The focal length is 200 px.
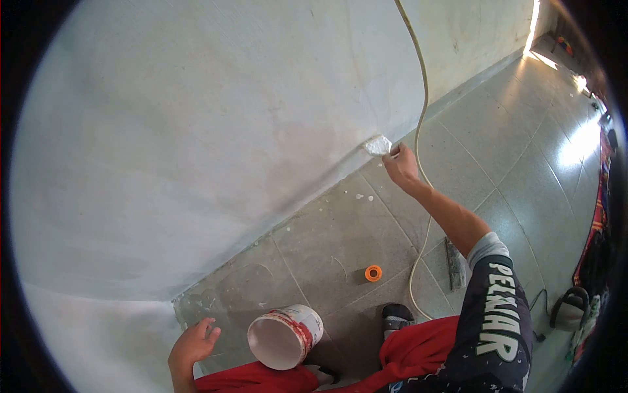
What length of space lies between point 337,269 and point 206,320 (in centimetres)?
43.4

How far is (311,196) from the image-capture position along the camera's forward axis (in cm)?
70.7

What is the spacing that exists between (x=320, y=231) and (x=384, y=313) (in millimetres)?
354

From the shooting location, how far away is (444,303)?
0.49 metres

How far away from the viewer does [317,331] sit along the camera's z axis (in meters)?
0.53

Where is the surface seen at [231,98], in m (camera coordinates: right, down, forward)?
(-0.135, -0.157, 0.266)

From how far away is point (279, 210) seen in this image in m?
0.66

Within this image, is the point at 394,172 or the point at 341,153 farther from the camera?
the point at 341,153

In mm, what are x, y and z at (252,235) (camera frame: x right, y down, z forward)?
(-237, 134, 702)

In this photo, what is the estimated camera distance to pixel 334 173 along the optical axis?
25.34 inches

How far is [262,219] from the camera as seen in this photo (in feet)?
2.11

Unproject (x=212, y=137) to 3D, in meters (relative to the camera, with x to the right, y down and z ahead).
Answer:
(-0.181, -0.105, 0.304)

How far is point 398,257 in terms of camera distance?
583 millimetres

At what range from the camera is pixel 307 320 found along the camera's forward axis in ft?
1.74

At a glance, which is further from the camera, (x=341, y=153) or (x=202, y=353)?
(x=341, y=153)

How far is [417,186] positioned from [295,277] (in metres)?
0.50

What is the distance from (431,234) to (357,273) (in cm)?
27.4

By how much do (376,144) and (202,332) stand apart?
2.123 ft

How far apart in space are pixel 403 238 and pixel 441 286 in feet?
0.70

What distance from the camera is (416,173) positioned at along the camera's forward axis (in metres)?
0.42

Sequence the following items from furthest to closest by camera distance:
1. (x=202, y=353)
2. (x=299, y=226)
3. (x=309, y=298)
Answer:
(x=299, y=226), (x=309, y=298), (x=202, y=353)

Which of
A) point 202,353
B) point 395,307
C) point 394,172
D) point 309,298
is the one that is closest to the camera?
point 202,353
